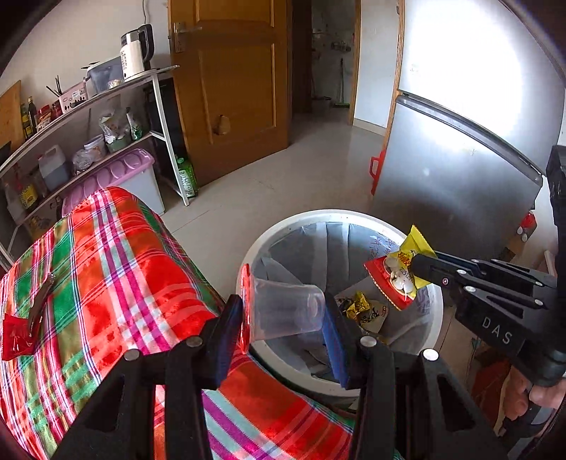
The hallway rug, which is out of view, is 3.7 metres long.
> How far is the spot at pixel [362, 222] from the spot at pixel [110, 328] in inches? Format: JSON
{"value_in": 12.8}
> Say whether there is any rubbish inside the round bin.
Yes, there are some wrappers and scraps inside the bin.
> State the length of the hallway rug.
3.7 metres
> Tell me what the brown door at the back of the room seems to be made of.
The door seems to be made of wood.
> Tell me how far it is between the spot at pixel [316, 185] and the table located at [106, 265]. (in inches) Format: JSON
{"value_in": 45.2}
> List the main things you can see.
Plaid tablecloth, clear cup, bin, wrapper, shelves, kettle, door, fridge, black grippers
